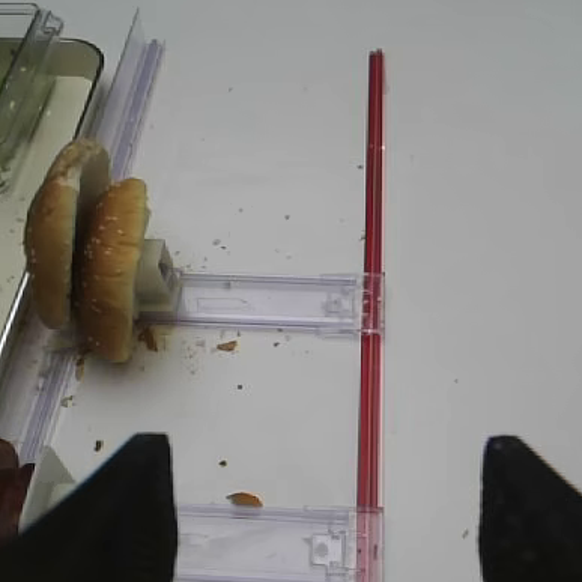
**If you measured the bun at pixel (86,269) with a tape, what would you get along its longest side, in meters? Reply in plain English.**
Around 0.087 meters long.

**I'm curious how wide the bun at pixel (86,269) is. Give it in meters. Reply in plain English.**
About 0.026 meters, judging by the image.

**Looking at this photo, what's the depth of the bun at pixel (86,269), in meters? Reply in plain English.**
The camera is 0.335 meters from the bun at pixel (86,269).

